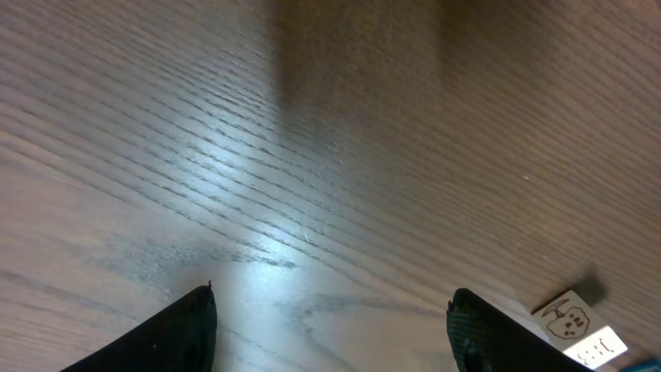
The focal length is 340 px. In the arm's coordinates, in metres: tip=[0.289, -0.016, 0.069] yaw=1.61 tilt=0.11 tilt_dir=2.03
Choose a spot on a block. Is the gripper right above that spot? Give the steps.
Block: at (576, 330)
Going straight down, the gripper lands at: (315, 189)
Gap right in the picture ≈ 0.150 m
Gap up in the picture ≈ -0.083 m
Picture right, in the arm's axes = (cos(yaw), sin(yaw)) = (cos(1.61), sin(1.61)) = (-0.039, 0.999)
Picture up, in the arm's axes = (-sin(yaw), cos(yaw)) = (-0.999, -0.039)
Move = gap right * picture right + gap up * picture up = 0.150 * (-0.039, 0.999) + (-0.083) * (-0.999, -0.039) = (0.077, 0.153) m
New position = tip + move = (0.289, -0.016) + (0.077, 0.153) = (0.366, 0.137) m
Length of the move = sqrt(0.077^2 + 0.153^2) = 0.171 m
Lined up (within 0.02 m)? 0.171 >= 0.02, so no
